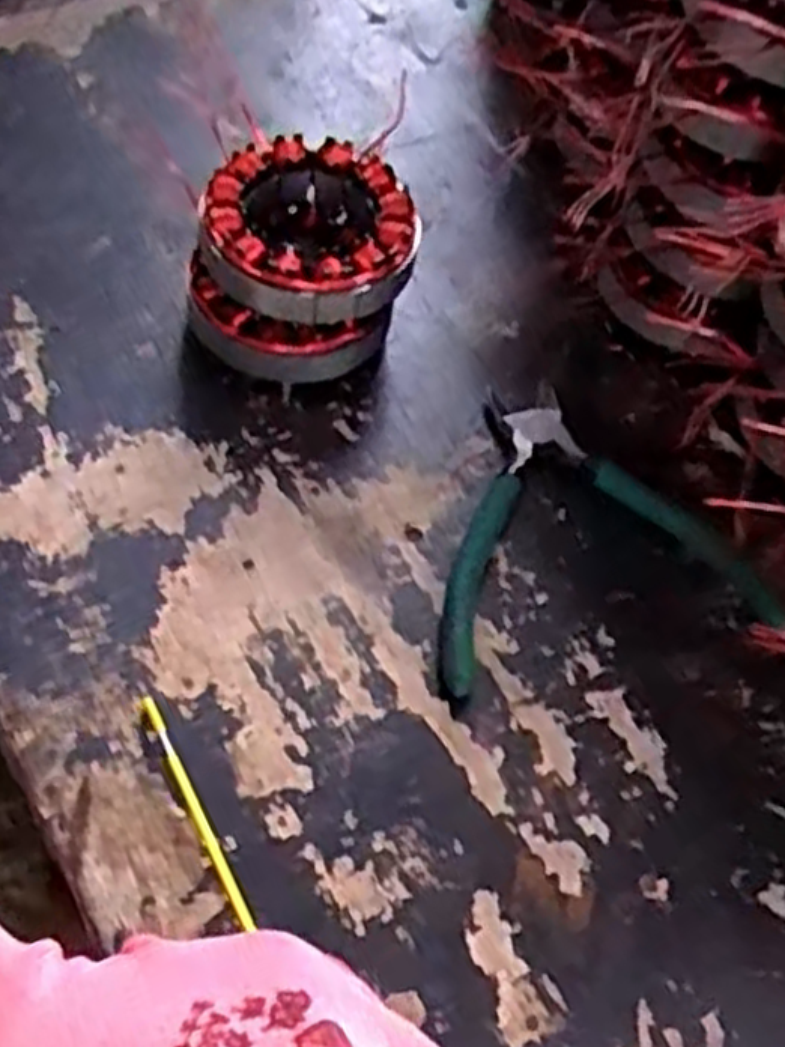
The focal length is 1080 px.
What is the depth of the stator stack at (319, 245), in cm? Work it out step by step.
Endpoints: (289, 135), (289, 391)
Physical span ≈ 10.9 cm
Span in pixels = 391 − 135 = 256 px
Depth = focal length × physical span / span in pixels = 1080 × 10.9 / 256 = 46.0 cm
